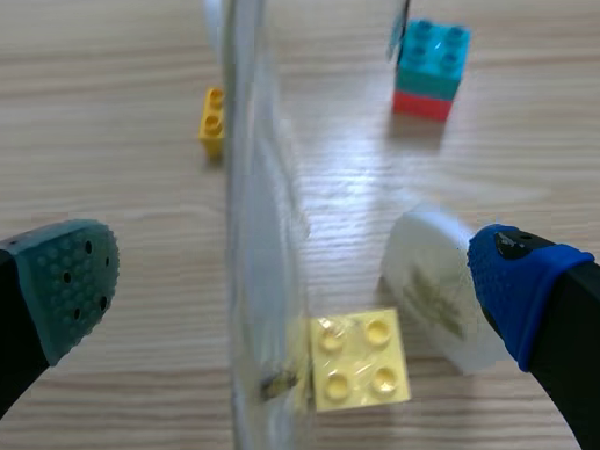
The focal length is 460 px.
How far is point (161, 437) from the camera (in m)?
0.206
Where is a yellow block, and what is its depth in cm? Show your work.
Location: (214, 117)
Endpoints: (211, 88), (211, 157)
Size in pixels = 157 - 88 = 69 px
Physical size ~ 3.7 cm
Distance = focal length * physical size / size in pixels = 460 * 3.7 / 69 = 24.7 cm
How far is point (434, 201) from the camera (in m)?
0.247
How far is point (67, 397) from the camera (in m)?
0.212
